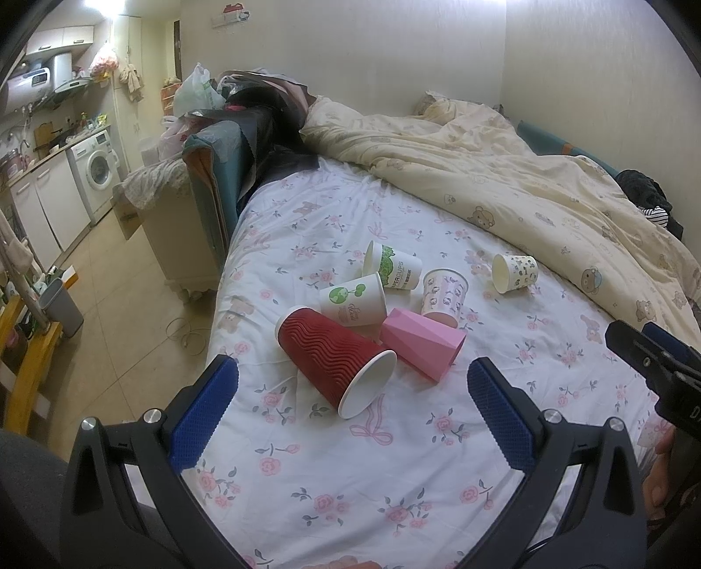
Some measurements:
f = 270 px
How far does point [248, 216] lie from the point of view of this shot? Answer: 53.4 cm
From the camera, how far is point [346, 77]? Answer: 122.0 cm
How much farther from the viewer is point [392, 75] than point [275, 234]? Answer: 74.0 cm
